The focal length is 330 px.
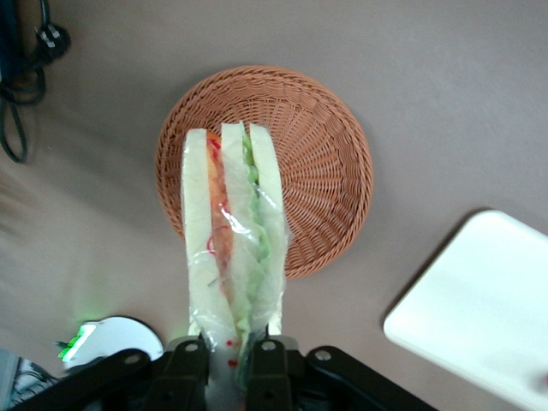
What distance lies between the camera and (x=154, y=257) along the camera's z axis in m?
0.57

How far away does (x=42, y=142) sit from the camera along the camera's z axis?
0.52 metres

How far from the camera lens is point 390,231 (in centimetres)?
49.5

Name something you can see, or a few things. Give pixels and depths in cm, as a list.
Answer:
- basket (321, 163): 45.8 cm
- sandwich (231, 231): 12.7 cm
- tray (480, 320): 52.7 cm

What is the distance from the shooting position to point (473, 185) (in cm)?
45.3

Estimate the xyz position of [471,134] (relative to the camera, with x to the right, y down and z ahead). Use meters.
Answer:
(0.254, -0.099, 0.429)

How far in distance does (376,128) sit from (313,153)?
89 millimetres

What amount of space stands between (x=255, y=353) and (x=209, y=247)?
41 millimetres

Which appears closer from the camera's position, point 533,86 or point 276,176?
point 276,176

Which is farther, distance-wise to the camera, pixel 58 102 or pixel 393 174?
pixel 58 102

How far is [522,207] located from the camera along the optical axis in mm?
455

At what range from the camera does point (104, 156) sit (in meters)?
0.52

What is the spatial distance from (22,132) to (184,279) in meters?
0.35

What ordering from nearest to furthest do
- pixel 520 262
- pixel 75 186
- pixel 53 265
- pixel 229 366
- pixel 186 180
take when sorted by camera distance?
pixel 229 366 → pixel 186 180 → pixel 520 262 → pixel 75 186 → pixel 53 265

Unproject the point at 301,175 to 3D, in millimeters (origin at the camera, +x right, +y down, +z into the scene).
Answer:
(36, -49, 468)

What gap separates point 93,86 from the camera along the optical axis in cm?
47.9

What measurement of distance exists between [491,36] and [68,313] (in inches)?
32.46

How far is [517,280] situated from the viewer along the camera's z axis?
493 millimetres
